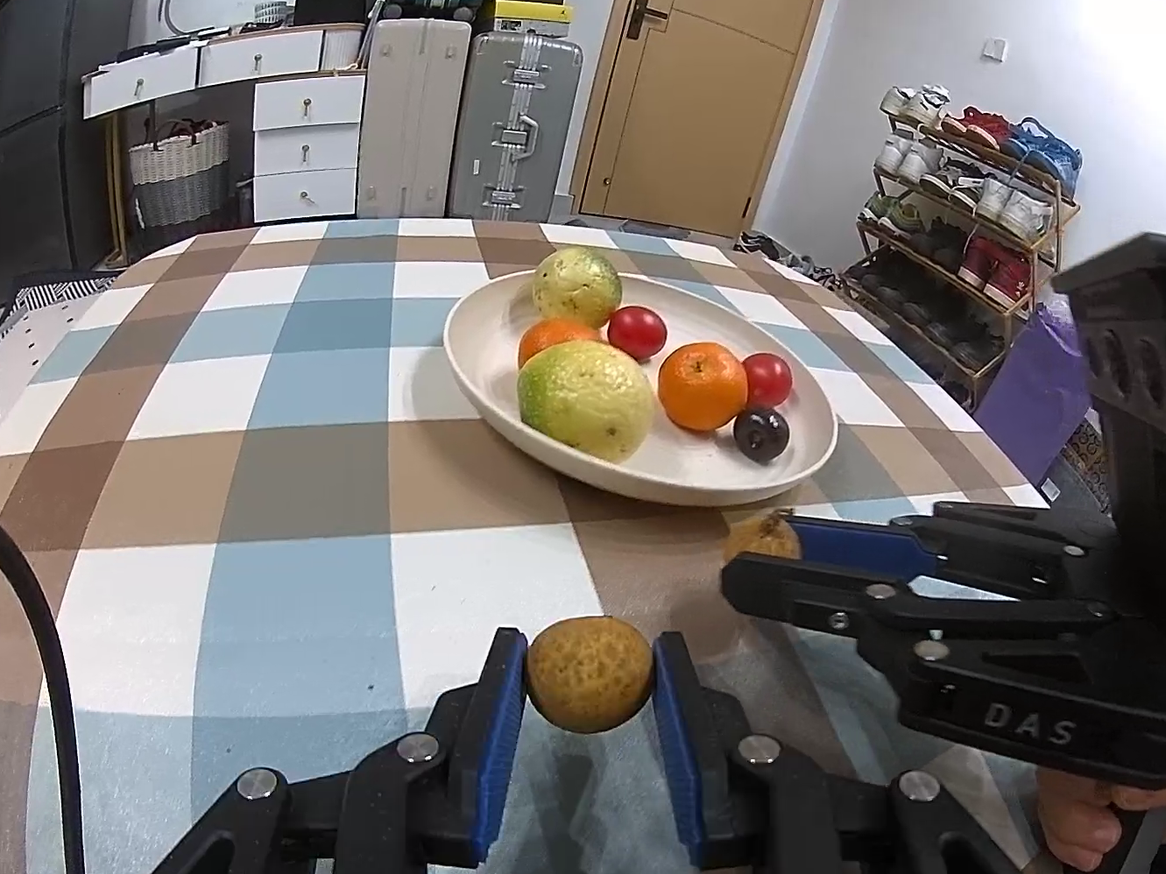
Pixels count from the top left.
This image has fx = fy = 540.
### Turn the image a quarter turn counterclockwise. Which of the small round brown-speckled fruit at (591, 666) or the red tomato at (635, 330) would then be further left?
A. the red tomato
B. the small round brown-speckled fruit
A

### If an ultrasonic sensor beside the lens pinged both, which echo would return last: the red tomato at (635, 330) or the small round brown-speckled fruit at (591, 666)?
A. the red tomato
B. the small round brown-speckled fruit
A

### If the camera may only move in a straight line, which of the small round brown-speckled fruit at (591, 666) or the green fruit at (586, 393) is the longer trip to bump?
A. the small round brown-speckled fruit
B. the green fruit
B

